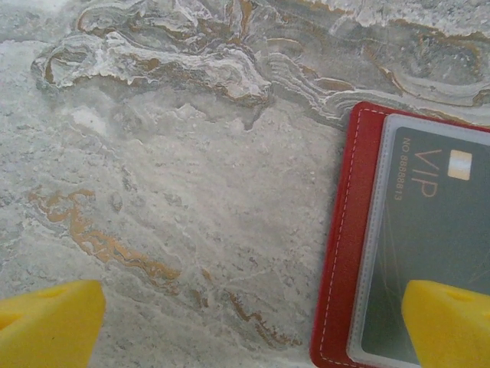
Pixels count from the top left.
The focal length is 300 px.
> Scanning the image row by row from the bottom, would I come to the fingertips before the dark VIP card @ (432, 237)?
Yes
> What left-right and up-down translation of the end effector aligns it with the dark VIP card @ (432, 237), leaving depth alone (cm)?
Right: 6.9 cm and up: 0.4 cm
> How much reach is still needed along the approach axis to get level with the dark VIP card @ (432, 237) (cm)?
2.7 cm
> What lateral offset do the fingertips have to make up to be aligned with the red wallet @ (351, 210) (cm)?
Right: 3.8 cm
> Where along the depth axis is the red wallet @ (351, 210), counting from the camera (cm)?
11.8 cm
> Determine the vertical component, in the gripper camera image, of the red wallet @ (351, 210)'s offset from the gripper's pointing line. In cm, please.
Up: 1.2 cm
